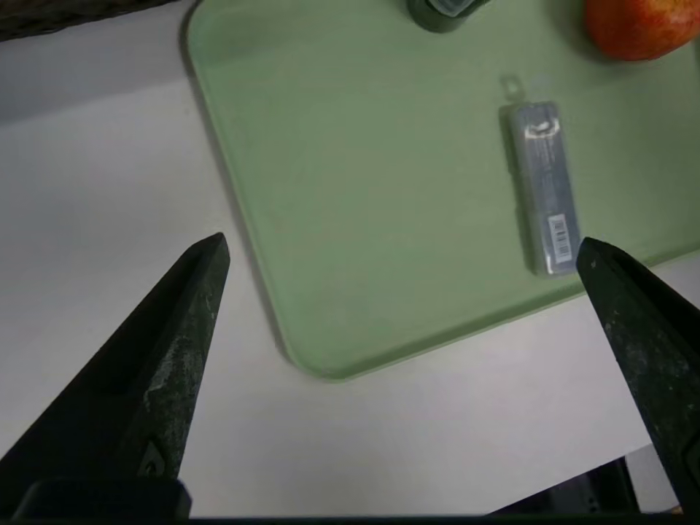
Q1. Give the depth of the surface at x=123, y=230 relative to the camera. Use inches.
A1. 12.2 in or so.

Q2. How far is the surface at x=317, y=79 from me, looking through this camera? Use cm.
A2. Somewhere near 32.4 cm.

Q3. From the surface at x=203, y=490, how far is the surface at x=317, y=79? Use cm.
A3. It comes to 29.1 cm.

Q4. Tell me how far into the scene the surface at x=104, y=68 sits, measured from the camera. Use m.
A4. Depth: 0.308 m.

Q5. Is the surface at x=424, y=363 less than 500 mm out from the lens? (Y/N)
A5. Y

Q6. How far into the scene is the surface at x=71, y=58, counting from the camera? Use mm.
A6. Depth: 305 mm.

